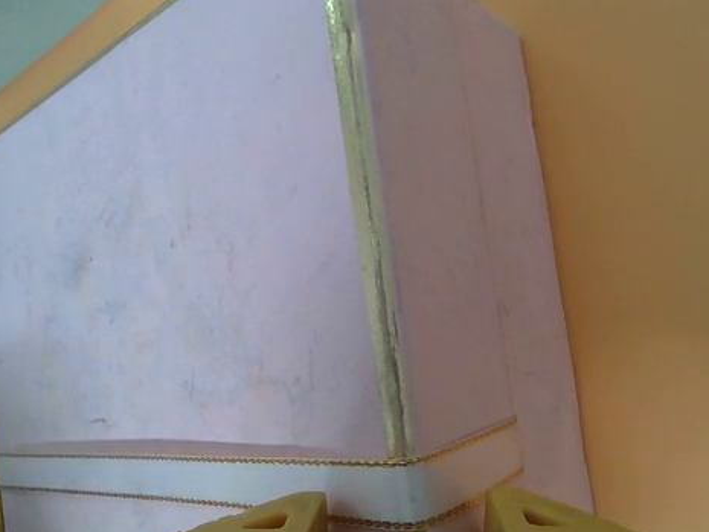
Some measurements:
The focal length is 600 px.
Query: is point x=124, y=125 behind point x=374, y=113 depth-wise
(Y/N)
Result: Y
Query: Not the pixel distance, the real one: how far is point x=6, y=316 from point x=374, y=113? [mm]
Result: 129 millimeters
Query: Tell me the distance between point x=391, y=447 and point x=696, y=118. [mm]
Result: 93 millimeters
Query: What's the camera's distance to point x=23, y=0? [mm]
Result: 323 millimeters
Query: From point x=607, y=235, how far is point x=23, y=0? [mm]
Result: 320 millimeters
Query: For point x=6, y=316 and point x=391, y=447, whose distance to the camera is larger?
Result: point x=6, y=316
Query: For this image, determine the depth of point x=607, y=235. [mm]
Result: 131 millimeters
